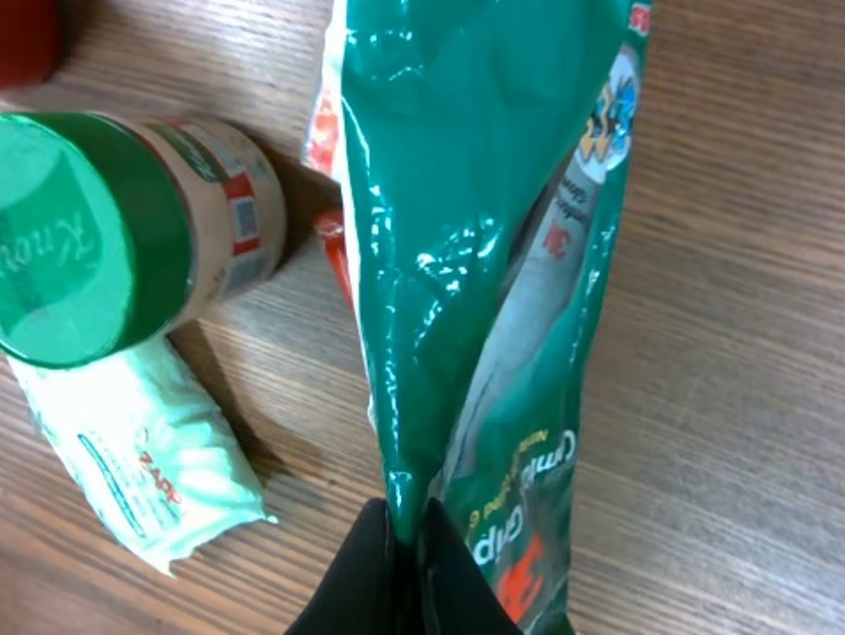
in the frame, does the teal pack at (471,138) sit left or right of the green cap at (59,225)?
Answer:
right
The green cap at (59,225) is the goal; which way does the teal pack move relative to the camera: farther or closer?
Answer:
farther
